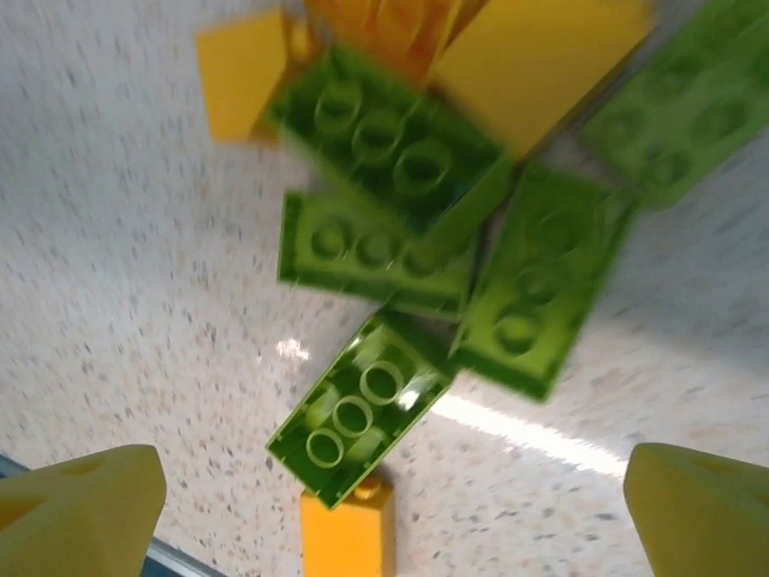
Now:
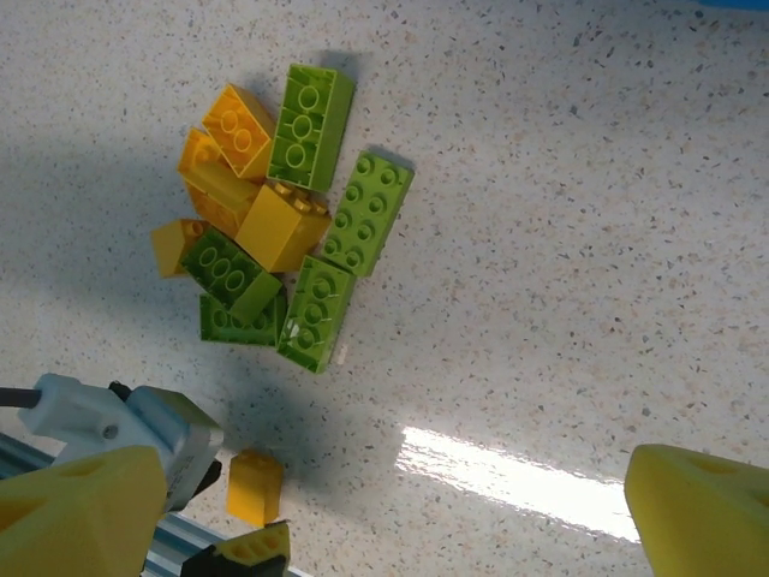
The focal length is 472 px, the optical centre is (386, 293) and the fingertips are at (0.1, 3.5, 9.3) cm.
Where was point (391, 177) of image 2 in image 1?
out of view
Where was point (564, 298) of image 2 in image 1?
out of view
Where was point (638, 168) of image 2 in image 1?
out of view
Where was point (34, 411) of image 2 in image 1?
out of view
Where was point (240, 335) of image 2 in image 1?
[367, 282]
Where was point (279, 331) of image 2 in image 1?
[470, 289]
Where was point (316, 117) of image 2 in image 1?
out of view
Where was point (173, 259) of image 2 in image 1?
[254, 99]
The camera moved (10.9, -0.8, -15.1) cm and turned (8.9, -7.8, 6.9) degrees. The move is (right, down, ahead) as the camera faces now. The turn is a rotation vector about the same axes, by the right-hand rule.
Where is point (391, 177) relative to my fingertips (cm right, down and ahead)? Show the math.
Same point in image 1: out of view, so can't triangulate
Depth ≈ 25.0 cm
Right of the camera = (x − centre x) × depth ÷ focal length = (391 − 386) × 25.0 ÷ 472 = 0.3 cm
Down from the camera = (y − centre y) × depth ÷ focal length = (177 − 293) × 25.0 ÷ 472 = -6.1 cm
Offset = (right, down, depth) − fingertips = (0.3, -6.1, 25.0) − (0.1, 3.5, 9.3) = (0.2, -9.6, 15.7) cm
Between the fingers? no
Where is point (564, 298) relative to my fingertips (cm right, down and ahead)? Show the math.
Same point in image 1: out of view, so can't triangulate
Depth ≈ 22.7 cm
Right of the camera = (x − centre x) × depth ÷ focal length = (564 − 386) × 22.7 ÷ 472 = 8.6 cm
Down from the camera = (y − centre y) × depth ÷ focal length = (298 − 293) × 22.7 ÷ 472 = 0.2 cm
Offset = (right, down, depth) − fingertips = (8.6, 0.2, 22.7) − (0.1, 3.5, 9.3) = (8.5, -3.3, 13.4) cm
Between the fingers? no
